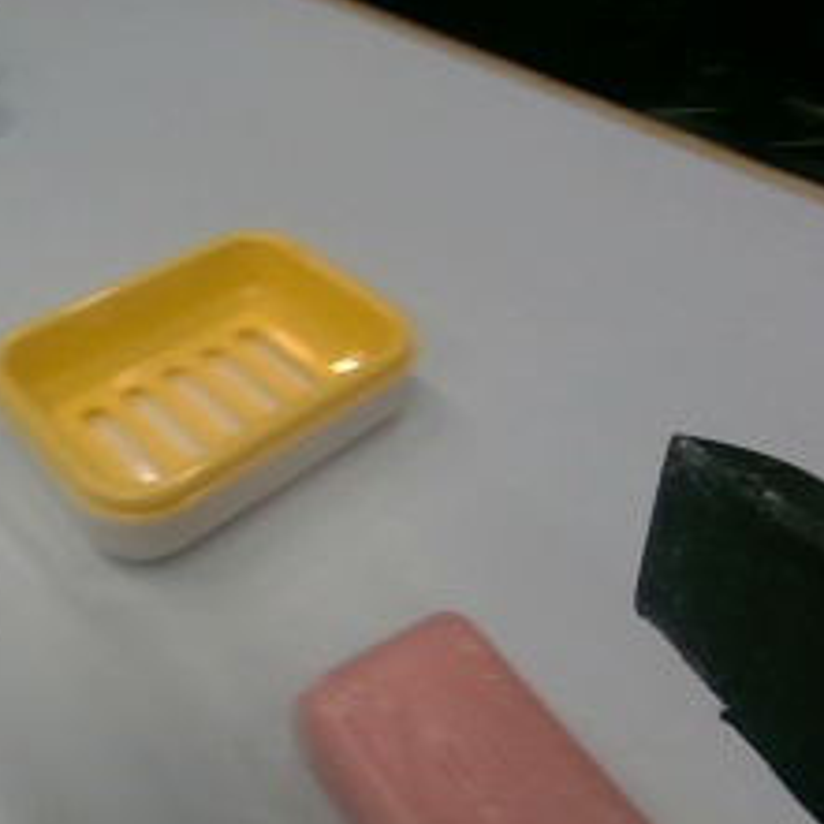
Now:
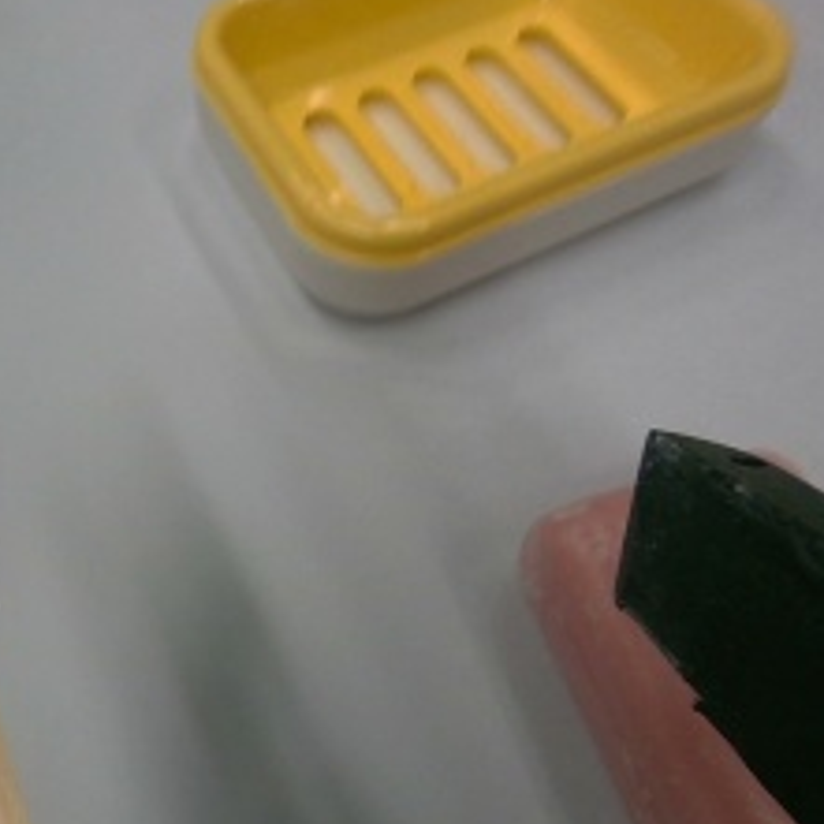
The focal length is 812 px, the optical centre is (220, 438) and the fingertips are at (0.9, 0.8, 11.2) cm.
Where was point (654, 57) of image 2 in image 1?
[330, 339]
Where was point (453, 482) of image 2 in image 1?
[233, 682]
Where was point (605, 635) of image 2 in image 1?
[356, 776]
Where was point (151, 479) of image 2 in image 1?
out of view
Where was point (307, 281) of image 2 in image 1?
[98, 541]
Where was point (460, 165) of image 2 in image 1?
[204, 434]
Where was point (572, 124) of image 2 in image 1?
[283, 393]
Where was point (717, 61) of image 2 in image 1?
[373, 336]
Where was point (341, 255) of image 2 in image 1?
[120, 515]
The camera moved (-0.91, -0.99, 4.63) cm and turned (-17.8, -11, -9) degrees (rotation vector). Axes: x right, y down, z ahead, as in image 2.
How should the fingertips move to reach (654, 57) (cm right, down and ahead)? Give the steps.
Match in image 1: (330, 339)
Lens distortion: small
Corrected for the turn = (330, 339) rotated by (17.8, 11, 9) degrees = (552, 87)
Disparity in x = 552 - 654 = -102 px
Pixels from centre = 552 - 220 = 332 px
Depth = (focal length * move right - pixels from centre * move ahead) / disparity = (812 * (-0.91) - 332 * 4.63) / (-102) = (-738.92 - 1537.16) / (-102) = -2276.08 / (-102) = 22.3 cm
Right of the camera ≈ 12.0 cm
Down from the camera ≈ -10.6 cm
Offset = (right, down, depth) - fingertips = (12.0, -10.6, 22.3) - (0.9, 0.8, 11.2) = (11.1, -11.4, 11.1) cm
Would closing now pinch that exact spot? no
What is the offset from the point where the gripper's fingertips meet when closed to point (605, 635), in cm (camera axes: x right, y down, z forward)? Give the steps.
Match in image 1: (356, 776)
Lens distortion: small
Corrected for the turn = (356, 776) rotated by (17.8, 11, 9) degrees = (472, 543)
Disparity in x = 472 - 605 = -133 px
Pixels from centre = 472 - 220 = 252 px
Depth = (focal length * move right - pixels from centre * move ahead) / disparity = (812 * (-0.91) - 252 * 4.63) / (-133) = (-738.92 - 1166.76) / (-133) = -1905.68 / (-133) = 14.3 cm
Right of the camera = (x - centre x) * depth / focal length = (605 - 220) * 14.3 / 812 = 6.8 cm
Down from the camera = (y - centre y) * depth / focal length = (635 - 438) * 14.3 / 812 = 3.5 cm
Offset = (right, down, depth) - fingertips = (6.8, 3.5, 14.3) - (0.9, 0.8, 11.2) = (5.9, 2.7, 3.1) cm
Would closing now pinch that exact spot? no
